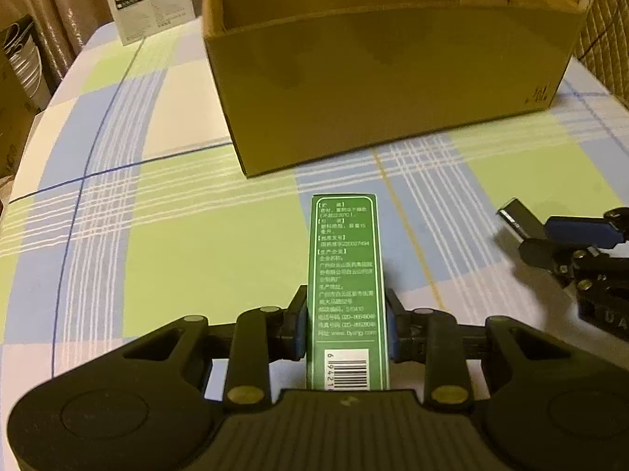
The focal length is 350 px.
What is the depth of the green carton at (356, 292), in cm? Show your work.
True size ≈ 2.9 cm
Edge pixels: (307, 292), (384, 292)
Size in pixels = 384 − 307 = 77 px
Depth = focal length × true size / size in pixels = 350 × 2.9 / 77 = 13.2 cm
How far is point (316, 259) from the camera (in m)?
0.14
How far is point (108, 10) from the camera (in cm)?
104.2
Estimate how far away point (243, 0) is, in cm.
33.2
